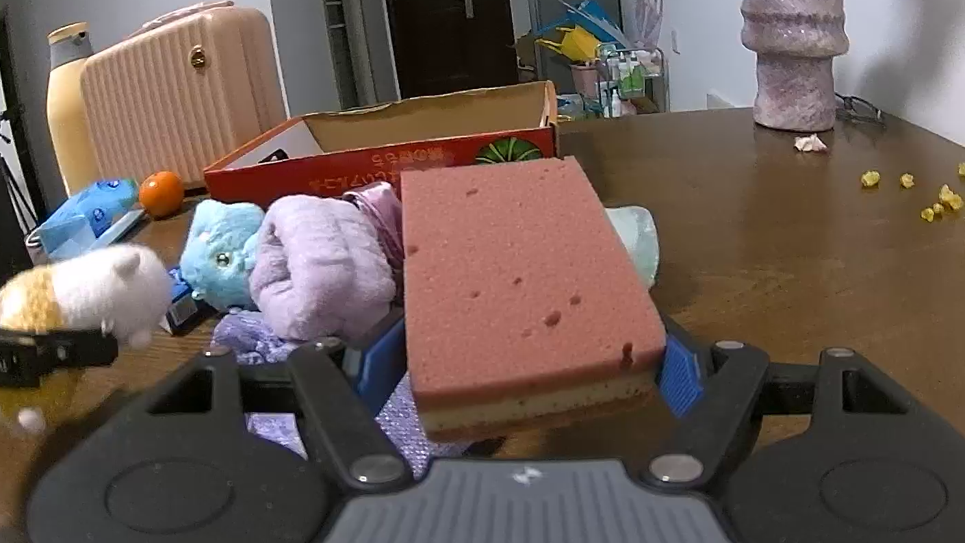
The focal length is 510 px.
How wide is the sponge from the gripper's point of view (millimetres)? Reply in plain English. I'd say 63 mm.
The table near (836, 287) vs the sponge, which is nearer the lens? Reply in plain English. The sponge sits closer.
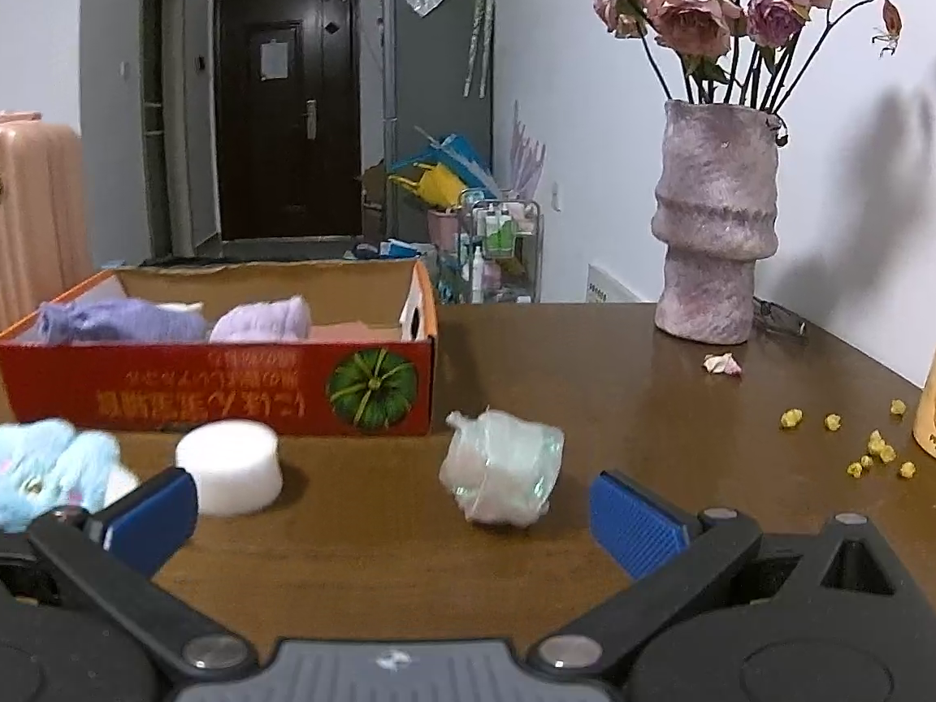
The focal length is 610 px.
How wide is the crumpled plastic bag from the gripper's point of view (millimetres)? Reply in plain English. I'd say 60 mm.
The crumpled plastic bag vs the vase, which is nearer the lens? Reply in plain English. The crumpled plastic bag sits closer.
